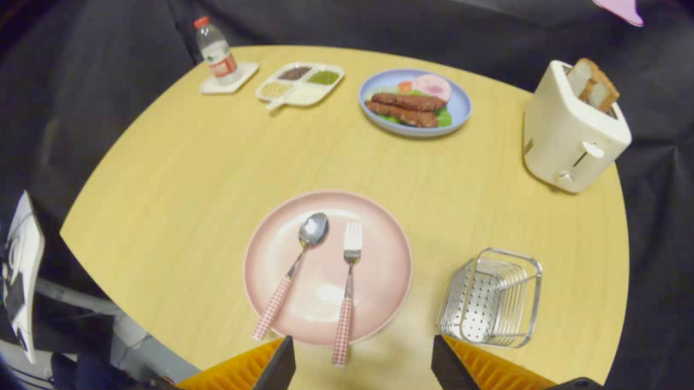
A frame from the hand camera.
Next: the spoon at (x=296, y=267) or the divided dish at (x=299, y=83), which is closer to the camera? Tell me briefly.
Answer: The spoon.
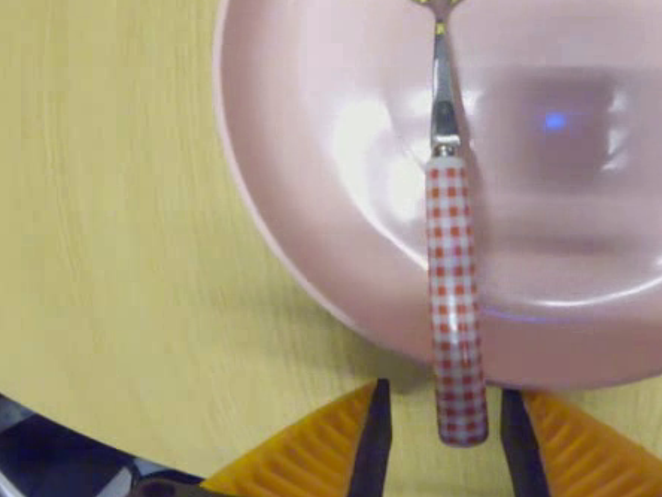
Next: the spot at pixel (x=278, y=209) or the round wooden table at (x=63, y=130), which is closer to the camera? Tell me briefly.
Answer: The spot at pixel (x=278, y=209).
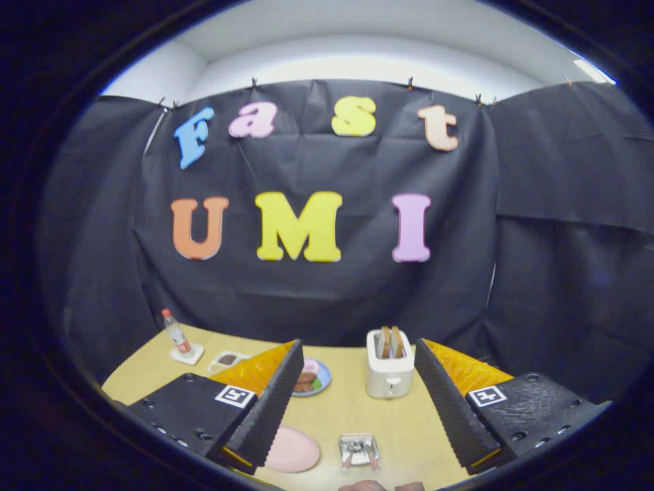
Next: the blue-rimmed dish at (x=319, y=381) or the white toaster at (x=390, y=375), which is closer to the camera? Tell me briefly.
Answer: The white toaster.
